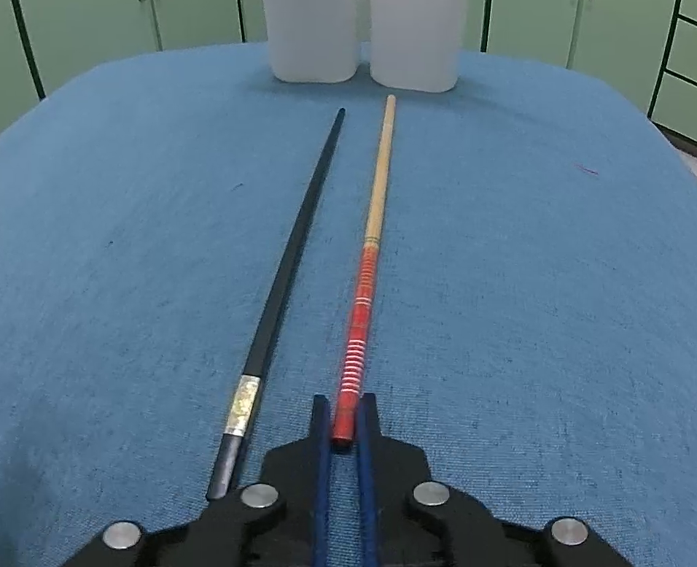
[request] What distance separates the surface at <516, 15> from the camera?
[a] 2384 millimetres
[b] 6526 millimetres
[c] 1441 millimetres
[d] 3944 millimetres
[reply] c
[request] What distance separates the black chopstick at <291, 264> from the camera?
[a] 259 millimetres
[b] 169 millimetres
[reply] b
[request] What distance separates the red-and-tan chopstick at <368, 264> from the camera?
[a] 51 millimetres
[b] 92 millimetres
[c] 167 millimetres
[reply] c
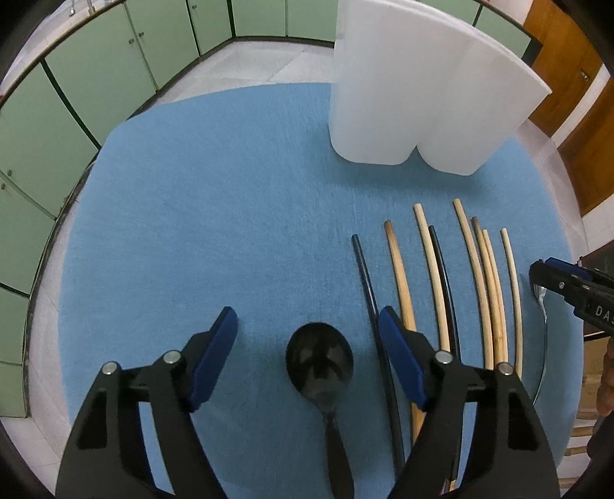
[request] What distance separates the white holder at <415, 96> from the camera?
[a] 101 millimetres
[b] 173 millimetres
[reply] a
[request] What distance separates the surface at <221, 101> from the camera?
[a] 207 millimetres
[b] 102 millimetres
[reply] a
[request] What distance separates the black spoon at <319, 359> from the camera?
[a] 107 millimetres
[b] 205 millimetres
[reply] a
